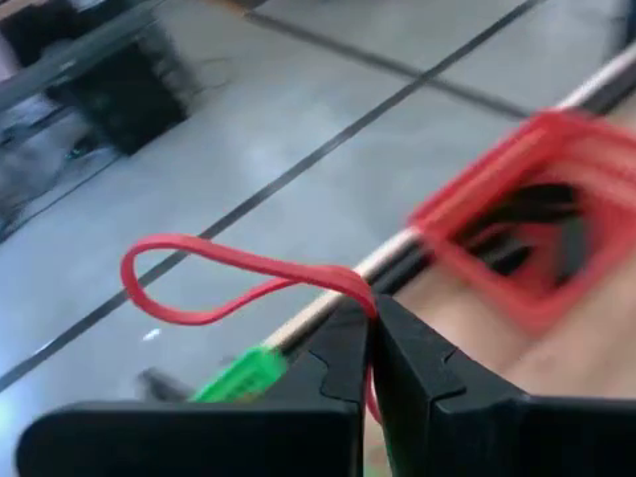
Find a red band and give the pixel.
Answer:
[229, 281]

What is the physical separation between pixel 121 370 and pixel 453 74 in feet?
6.11

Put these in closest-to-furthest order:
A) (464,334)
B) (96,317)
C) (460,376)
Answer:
(460,376)
(464,334)
(96,317)

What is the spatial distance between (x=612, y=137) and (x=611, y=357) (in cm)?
14.9

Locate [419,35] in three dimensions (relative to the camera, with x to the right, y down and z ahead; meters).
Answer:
(0.559, -1.119, 2.342)

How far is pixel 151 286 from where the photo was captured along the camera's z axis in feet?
5.62

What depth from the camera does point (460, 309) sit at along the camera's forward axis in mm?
302

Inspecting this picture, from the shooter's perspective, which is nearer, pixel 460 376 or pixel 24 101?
pixel 460 376

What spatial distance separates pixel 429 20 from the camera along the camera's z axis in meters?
2.40

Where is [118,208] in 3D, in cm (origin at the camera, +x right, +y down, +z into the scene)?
(-99.7, -14.9, 217.7)

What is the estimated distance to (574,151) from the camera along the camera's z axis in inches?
12.56

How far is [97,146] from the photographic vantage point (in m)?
2.67

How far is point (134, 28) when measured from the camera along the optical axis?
7.963 ft

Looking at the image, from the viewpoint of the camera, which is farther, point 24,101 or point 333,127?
point 24,101

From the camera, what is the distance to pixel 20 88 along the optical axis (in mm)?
2329

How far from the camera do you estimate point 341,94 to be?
2197mm

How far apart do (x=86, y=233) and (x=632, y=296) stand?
2.29m

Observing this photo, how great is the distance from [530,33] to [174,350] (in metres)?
2.08
